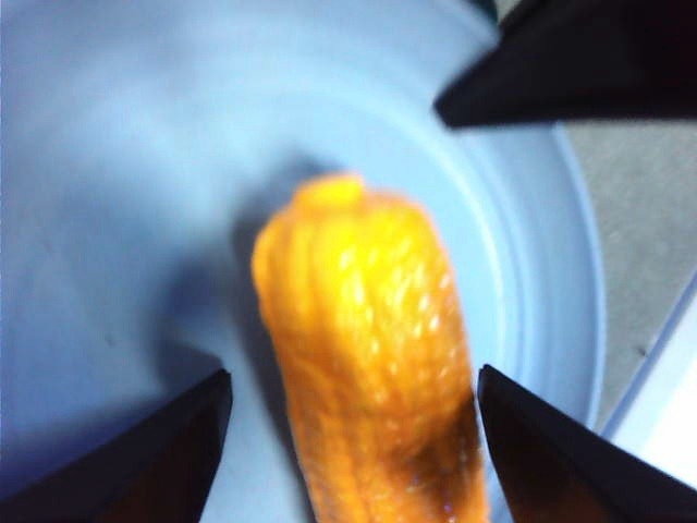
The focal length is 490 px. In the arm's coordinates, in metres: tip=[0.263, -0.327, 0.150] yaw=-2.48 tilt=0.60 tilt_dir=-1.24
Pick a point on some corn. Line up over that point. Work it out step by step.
Corn: pixel (369, 349)
Spot straight below the gripper: (360, 380)
Error right in the picture ≈ -0.002 m
Error up in the picture ≈ 0.008 m
Picture right, in the arm's axes = (cos(yaw), sin(yaw)) = (cos(-2.48), sin(-2.48)) = (-0.789, -0.614)
Picture up, in the arm's axes = (-sin(yaw), cos(yaw)) = (0.614, -0.789)
Move = error right × picture right + error up × picture up = -0.002 × (-0.789, -0.614) + 0.008 × (0.614, -0.789) = (0.006, -0.005) m
Target = tip + move = (0.263, -0.327) + (0.006, -0.005) = (0.269, -0.332) m
Distance to move = √(0.006² + (-0.005)²) = 0.008 m
Already lined up (within 0.02 m)? 0.008 < 0.02, so yes
